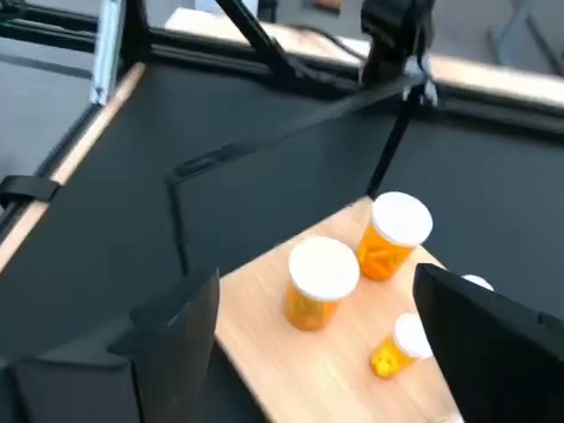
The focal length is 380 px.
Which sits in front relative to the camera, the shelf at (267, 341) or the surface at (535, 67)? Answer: the shelf at (267, 341)
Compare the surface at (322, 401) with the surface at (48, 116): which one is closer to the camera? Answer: the surface at (322, 401)
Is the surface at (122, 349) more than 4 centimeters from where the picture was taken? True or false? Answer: true
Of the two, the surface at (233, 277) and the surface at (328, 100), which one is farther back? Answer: the surface at (328, 100)
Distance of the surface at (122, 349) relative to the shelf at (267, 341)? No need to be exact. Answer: 23 centimeters
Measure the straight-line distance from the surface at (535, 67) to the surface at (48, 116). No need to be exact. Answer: 291 centimeters
